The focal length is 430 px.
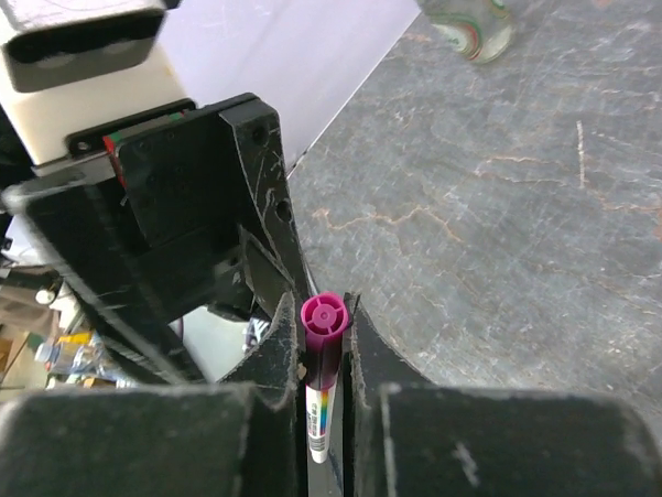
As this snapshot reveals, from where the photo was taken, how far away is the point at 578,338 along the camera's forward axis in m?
0.323

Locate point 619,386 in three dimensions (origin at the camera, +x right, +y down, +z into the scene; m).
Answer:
(0.200, 0.096, 0.294)

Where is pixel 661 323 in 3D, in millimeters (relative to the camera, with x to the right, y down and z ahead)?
(226, 51, 290)

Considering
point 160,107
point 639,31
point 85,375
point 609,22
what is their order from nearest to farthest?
point 160,107 < point 639,31 < point 609,22 < point 85,375

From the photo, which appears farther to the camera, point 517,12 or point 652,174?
point 517,12

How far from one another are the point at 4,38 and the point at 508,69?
478mm

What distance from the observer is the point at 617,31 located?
39.0 centimetres

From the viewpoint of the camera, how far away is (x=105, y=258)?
146 millimetres

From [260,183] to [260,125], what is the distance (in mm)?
22

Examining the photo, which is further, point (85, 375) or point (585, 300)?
point (85, 375)

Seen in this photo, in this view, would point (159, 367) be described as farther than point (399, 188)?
No

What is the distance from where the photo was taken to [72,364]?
81.7 centimetres

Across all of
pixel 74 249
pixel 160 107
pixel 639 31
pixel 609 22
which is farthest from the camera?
pixel 609 22

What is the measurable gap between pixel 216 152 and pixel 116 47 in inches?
1.89

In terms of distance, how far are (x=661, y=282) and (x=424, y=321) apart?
19.7 cm

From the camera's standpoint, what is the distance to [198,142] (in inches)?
6.22

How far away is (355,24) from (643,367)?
1.978 feet

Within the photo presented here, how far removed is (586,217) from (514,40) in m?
0.241

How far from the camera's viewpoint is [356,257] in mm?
536

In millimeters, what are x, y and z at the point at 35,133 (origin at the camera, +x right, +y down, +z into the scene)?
(-96, -37, 139)

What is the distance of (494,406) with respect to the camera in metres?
0.038

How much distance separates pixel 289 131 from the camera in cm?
75.8

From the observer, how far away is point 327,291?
554 millimetres
